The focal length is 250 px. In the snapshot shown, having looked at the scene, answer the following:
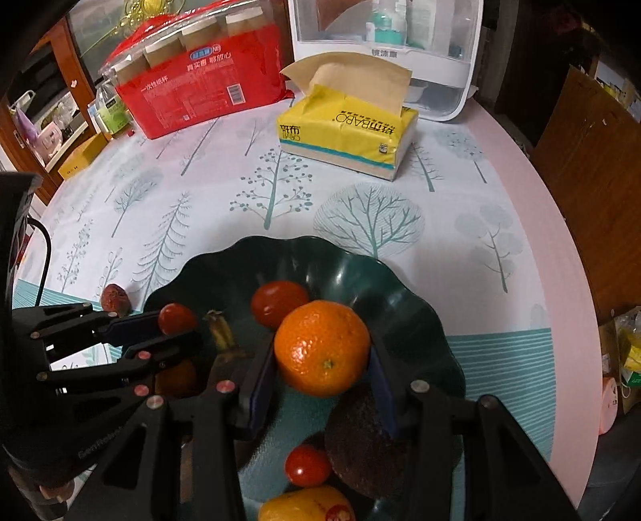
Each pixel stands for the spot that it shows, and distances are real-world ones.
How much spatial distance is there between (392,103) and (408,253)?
15.4 centimetres

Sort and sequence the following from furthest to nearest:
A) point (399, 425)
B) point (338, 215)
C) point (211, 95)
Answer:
1. point (211, 95)
2. point (338, 215)
3. point (399, 425)

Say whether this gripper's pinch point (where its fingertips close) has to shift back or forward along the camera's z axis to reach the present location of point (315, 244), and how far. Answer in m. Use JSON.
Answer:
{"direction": "forward", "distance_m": 0.037}

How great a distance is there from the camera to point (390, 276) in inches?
6.02

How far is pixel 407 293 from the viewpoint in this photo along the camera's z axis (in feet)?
0.487

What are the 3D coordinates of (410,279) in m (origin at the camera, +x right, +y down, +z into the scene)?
(0.068, 0.003, 0.180)

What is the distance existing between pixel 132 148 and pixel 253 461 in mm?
565

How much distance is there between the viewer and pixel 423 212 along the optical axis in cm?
20.9

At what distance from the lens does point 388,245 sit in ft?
0.640

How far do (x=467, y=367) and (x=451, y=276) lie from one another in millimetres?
73

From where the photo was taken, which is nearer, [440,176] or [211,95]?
[440,176]

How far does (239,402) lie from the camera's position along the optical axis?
71mm

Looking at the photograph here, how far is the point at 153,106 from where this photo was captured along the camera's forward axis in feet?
0.872

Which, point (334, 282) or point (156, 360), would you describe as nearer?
point (156, 360)

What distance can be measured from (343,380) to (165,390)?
0.368ft

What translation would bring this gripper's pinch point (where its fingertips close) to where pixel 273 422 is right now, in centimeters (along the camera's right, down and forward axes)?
(-3.2, 5.7, 0.5)

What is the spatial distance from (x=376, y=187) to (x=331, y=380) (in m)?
0.190

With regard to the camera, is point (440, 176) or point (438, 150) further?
point (438, 150)

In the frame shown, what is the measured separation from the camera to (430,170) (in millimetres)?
235

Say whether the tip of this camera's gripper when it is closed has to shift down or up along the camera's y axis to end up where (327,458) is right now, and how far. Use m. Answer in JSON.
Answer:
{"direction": "down", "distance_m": 0.062}

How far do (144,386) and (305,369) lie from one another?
7.2 cm

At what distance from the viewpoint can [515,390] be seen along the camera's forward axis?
0.131 meters

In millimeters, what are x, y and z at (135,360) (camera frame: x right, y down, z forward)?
(-93, 42, 91)

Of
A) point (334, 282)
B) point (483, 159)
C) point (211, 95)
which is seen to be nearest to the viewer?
point (334, 282)

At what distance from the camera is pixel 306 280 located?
168 mm

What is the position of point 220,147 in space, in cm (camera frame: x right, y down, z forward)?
(-13.8, -17.6, 28.2)

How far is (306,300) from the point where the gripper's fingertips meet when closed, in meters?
0.032
